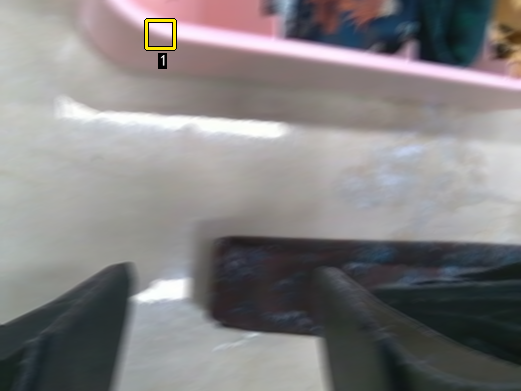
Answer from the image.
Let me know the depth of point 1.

12.2 centimeters

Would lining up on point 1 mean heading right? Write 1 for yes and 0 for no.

0

